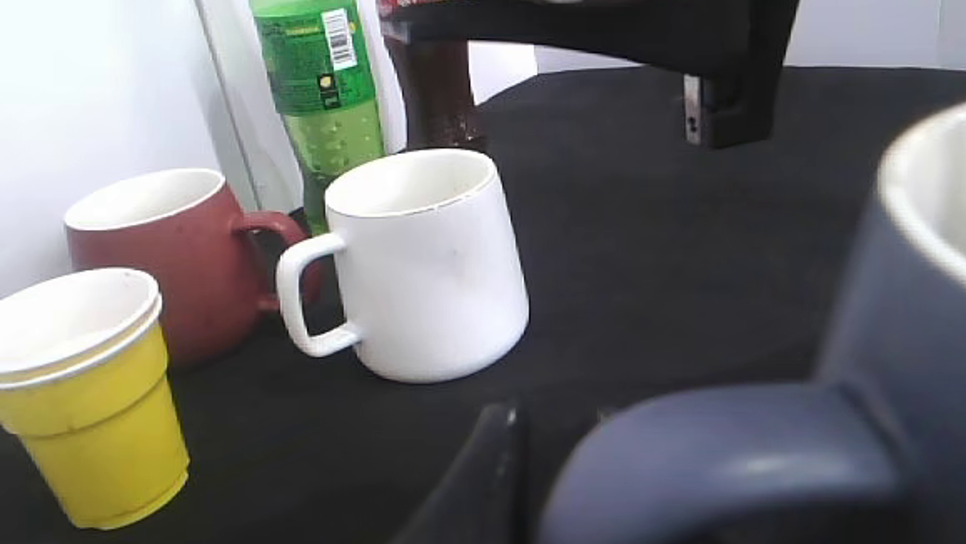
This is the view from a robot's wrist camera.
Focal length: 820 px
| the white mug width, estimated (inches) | 4.4 |
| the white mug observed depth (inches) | 14.3 |
